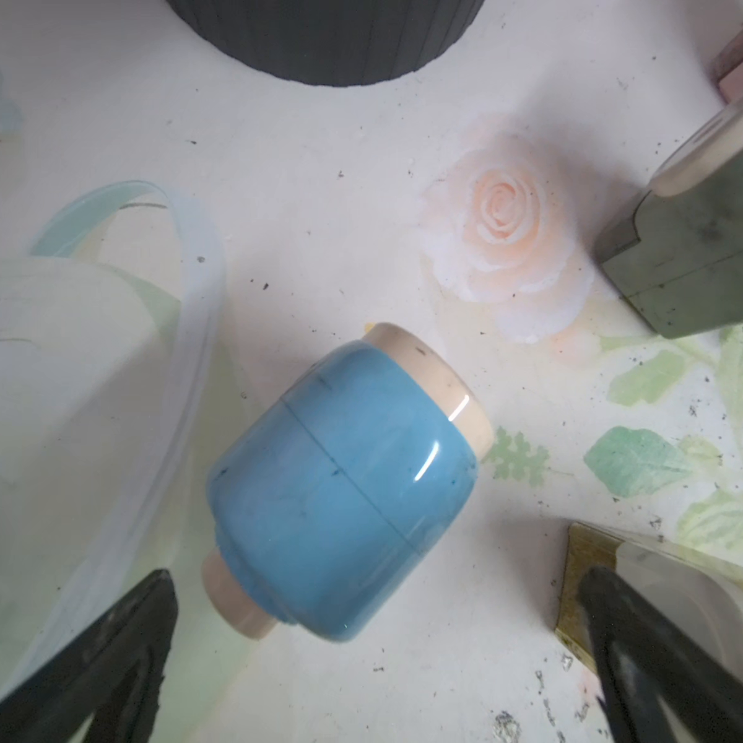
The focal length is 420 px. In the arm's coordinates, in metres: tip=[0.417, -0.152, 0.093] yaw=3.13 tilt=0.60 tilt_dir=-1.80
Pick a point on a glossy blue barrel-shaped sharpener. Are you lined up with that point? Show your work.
Glossy blue barrel-shaped sharpener: pixel (344, 482)
Going straight down, the gripper lands at: (382, 585)
Offset right in the picture ≈ -0.009 m
Offset up in the picture ≈ 0.024 m
Picture right, in the arm's axes = (cos(yaw), sin(yaw)) = (cos(3.13), sin(3.13)) = (-1.000, 0.012)
Picture up, in the arm's axes = (-sin(yaw), cos(yaw)) = (-0.012, -1.000)
Move = offset right × picture right + offset up × picture up = -0.009 × (-1.000, 0.012) + 0.024 × (-0.012, -1.000) = (0.009, -0.024) m
New position = tip + move = (0.417, -0.152) + (0.009, -0.024) = (0.426, -0.176) m
Distance to move = √(0.009² + (-0.024)²) = 0.026 m
Lined up (within 0.02 m)? 0.026 ≥ 0.02, so no
